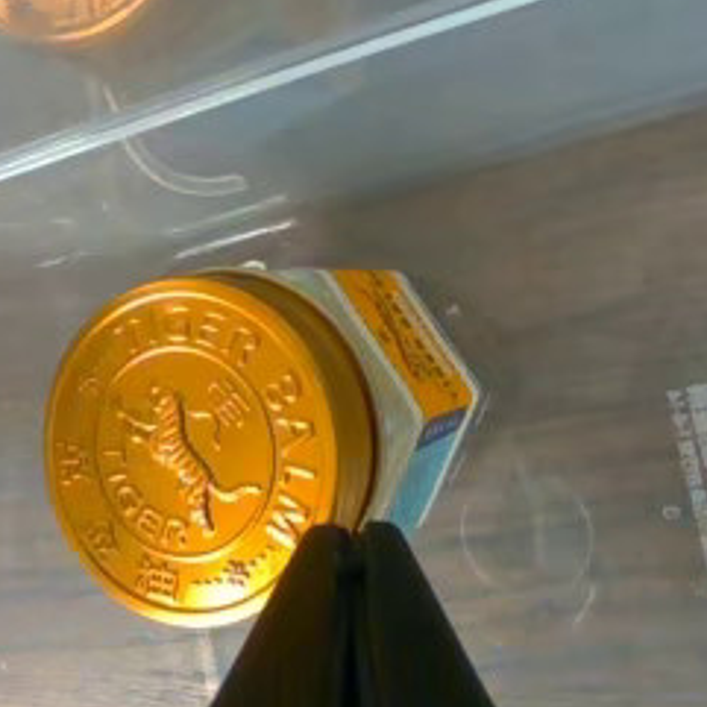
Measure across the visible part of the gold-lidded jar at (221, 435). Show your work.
Physical span: about 5.9 cm
Opposite edges: (60, 519), (435, 325)
Span in the image = sqrt((435 - 60)^2 + (519 - 325)^2) = 422 px
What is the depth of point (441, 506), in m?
0.155
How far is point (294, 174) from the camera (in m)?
0.160
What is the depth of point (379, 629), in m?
0.071
